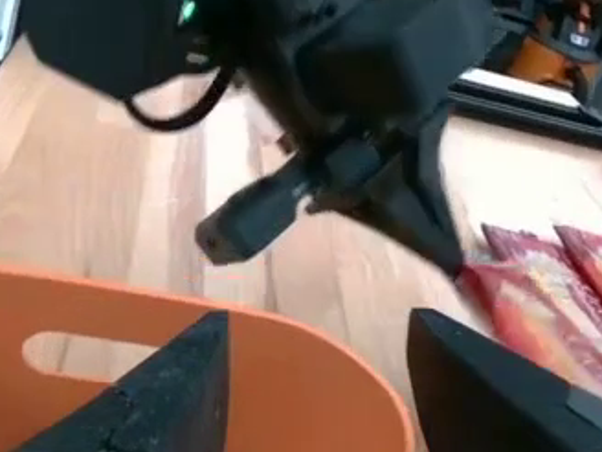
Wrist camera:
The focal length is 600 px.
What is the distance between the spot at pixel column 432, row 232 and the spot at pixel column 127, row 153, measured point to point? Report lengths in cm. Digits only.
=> 25.6
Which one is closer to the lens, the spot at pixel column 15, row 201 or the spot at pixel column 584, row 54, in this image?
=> spot at pixel column 15, row 201
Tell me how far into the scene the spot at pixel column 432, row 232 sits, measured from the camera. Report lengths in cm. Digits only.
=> 29.4
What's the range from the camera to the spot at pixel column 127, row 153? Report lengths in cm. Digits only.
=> 44.7
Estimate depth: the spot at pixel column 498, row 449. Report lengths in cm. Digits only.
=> 7.5
